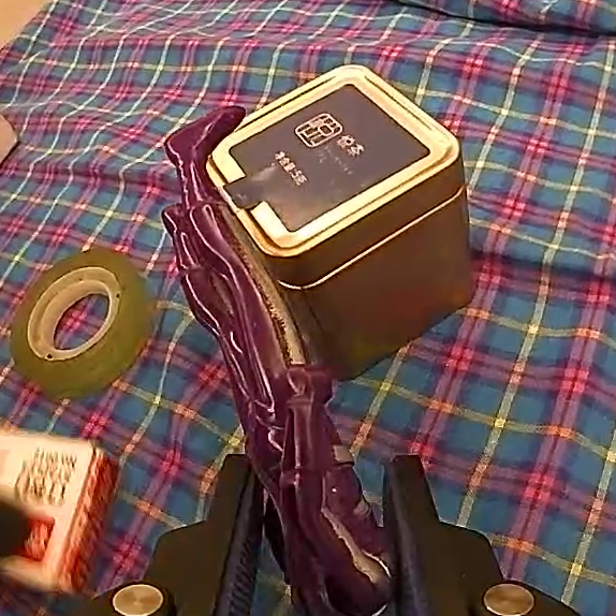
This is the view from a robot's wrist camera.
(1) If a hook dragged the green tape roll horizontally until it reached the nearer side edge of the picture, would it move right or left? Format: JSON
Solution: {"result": "left"}
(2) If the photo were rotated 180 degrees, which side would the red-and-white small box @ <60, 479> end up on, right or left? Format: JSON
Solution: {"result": "right"}
